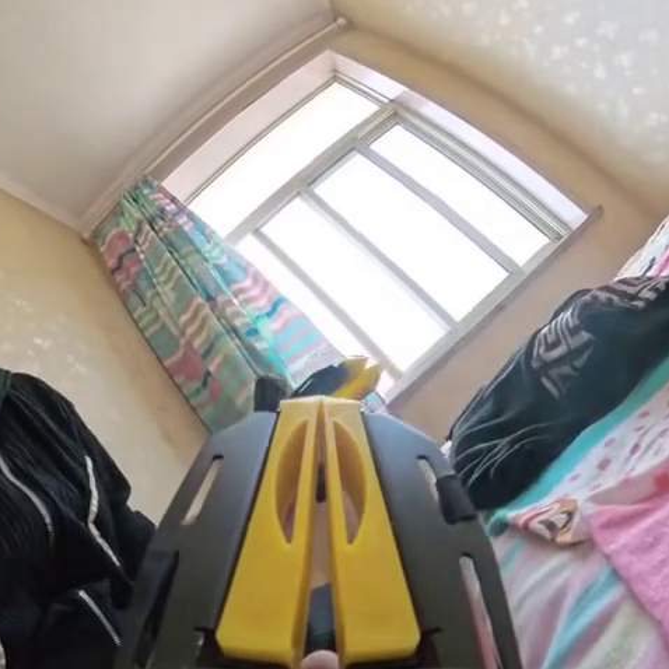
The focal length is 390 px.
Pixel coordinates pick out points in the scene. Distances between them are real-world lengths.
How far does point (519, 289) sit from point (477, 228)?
0.55 m

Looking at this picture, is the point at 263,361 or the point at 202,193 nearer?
the point at 263,361

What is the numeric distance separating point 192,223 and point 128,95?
1.03 metres

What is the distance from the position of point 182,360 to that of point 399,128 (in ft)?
6.76

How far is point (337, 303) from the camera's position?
2246mm

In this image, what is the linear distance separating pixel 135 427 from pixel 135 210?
1559 mm

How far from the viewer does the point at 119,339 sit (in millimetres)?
1863

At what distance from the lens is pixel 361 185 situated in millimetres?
2443

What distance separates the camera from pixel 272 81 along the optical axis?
247.0cm

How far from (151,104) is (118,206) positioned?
2.421 ft

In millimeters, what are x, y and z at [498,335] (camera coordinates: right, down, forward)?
(781, -17, 1792)

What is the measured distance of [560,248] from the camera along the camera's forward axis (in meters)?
1.82

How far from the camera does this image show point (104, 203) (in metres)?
2.45

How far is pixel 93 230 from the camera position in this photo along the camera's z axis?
243.2 centimetres

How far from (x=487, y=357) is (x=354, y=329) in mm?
739

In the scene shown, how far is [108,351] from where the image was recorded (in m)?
1.68

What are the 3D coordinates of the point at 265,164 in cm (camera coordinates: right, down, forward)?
(-46.8, -121.2, 265.9)

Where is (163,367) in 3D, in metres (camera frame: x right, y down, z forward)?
(-0.953, 0.158, 2.055)

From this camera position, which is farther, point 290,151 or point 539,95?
point 290,151

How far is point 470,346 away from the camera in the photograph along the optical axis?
5.942ft
